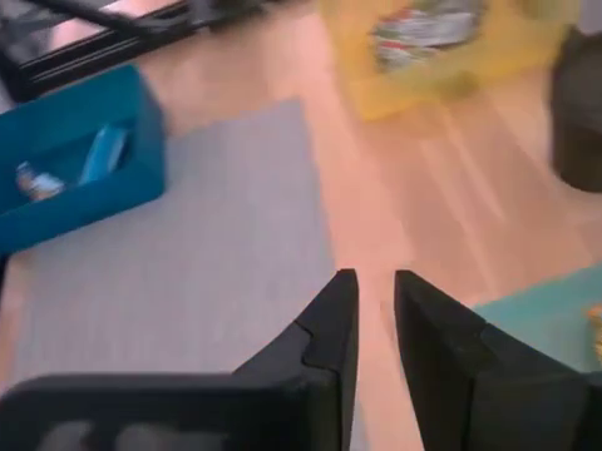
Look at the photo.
Between the spot at pixel <139, 181> and the spot at pixel <467, 60>, which is at greater depth?
spot at pixel <139, 181>
Could you figure out which of the spot at pixel <302, 244> and the spot at pixel <432, 322> is farther away?
spot at pixel <302, 244>
Please identify which of the spot at pixel <117, 148> and the spot at pixel <470, 178> is nearest the camera.
spot at pixel <470, 178>
Compute the depth of the spot at pixel <455, 83> in camera coordinates. [cm] Leave out the unit.
43.1
If you measured straight from the spot at pixel <470, 178> to the spot at pixel <117, 148> with a ruler, what would you get in cm? Leave out the unit.
44.1
how far apart the spot at pixel <455, 83> and the spot at pixel <302, 244>
[cm] Leave out the unit.
24.6
